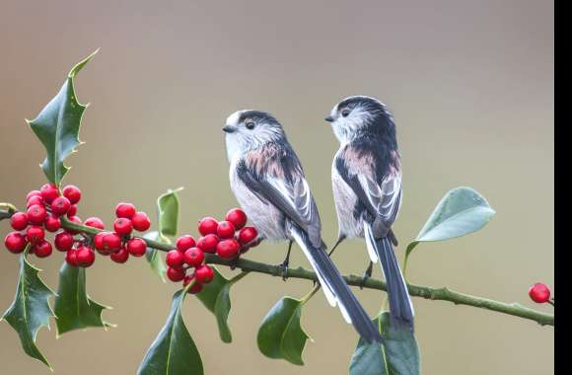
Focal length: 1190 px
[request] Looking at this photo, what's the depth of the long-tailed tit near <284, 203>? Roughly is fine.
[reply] 58 cm
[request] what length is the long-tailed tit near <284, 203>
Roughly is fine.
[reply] 13 cm
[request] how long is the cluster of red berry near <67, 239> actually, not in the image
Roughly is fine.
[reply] 7 cm
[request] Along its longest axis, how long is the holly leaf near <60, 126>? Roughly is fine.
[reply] 7 cm
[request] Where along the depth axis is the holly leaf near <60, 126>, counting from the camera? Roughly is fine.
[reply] 62 cm
